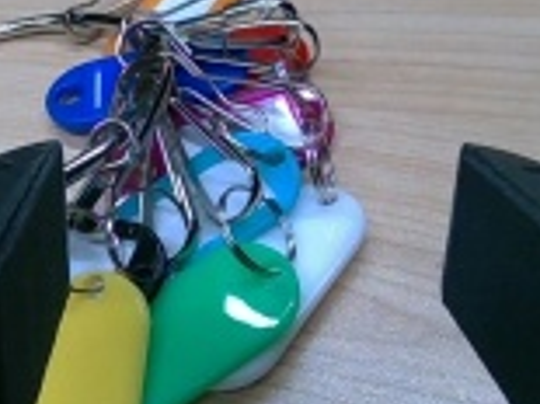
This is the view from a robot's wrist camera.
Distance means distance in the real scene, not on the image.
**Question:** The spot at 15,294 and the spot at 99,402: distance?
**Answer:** 50 mm

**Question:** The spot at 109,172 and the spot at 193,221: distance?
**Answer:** 18 mm

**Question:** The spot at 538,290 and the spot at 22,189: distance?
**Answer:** 56 mm

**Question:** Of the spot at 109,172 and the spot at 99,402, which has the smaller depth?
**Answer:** the spot at 99,402

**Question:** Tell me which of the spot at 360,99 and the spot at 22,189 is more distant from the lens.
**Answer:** the spot at 360,99

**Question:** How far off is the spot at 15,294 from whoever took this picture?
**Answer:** 73 mm

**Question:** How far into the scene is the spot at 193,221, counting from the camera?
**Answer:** 138 mm

